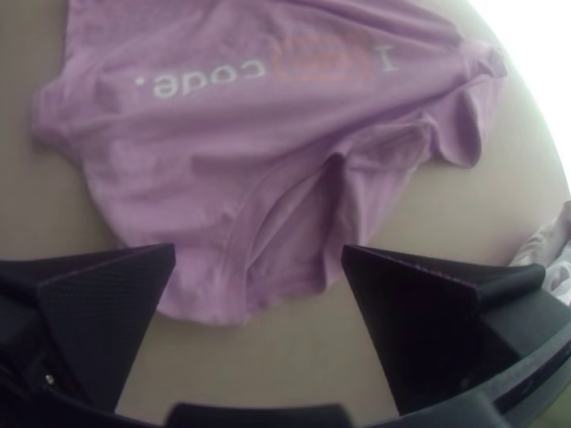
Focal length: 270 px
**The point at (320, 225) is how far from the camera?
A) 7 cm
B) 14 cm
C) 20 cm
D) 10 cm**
C)

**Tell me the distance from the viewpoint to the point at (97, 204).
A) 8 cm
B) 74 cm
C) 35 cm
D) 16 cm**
D)

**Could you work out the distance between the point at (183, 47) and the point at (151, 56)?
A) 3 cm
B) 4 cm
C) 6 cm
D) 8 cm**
A)

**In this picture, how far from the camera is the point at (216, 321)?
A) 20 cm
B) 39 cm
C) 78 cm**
A)

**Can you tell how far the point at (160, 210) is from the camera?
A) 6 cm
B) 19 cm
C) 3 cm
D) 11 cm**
B)

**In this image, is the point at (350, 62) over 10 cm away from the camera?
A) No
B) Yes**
B)

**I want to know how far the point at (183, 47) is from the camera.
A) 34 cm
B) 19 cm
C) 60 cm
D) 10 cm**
B)

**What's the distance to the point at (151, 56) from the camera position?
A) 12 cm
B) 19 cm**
B)

